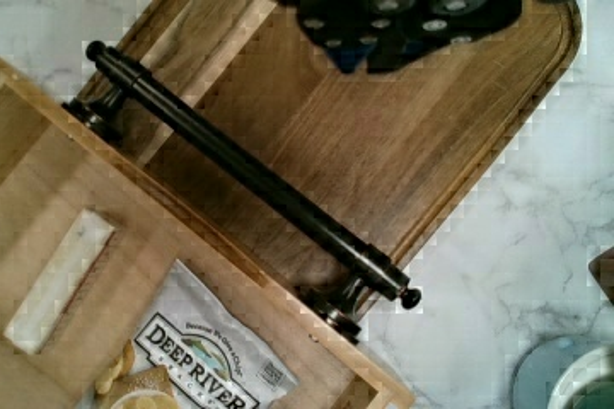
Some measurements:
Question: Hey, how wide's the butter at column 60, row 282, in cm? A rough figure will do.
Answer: 3 cm

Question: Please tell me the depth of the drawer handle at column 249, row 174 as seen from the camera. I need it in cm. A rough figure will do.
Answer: 37 cm

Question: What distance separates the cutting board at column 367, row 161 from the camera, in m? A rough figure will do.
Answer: 0.44 m

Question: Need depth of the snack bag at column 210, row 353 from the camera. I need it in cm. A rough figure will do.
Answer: 39 cm

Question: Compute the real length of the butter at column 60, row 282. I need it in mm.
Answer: 118 mm

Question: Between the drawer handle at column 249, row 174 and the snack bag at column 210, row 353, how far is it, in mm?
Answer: 137 mm

